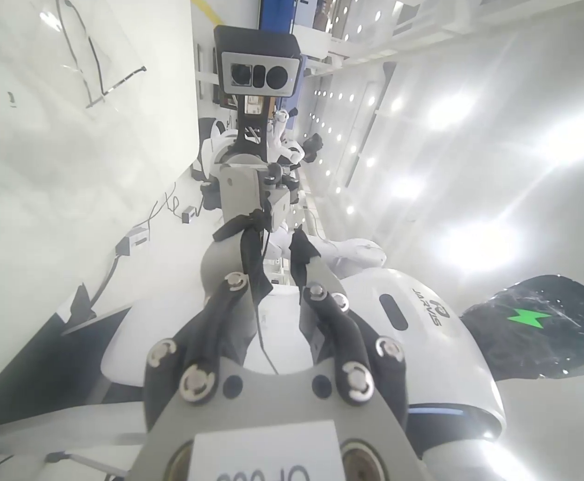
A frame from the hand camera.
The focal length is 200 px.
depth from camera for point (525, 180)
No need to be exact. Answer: Around 316 centimetres
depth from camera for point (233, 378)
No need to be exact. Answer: Around 6 centimetres
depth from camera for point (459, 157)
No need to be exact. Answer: Around 383 centimetres
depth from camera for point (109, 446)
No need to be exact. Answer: Around 31 centimetres
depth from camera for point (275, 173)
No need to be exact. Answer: Around 18 centimetres
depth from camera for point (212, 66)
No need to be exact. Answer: Around 243 centimetres
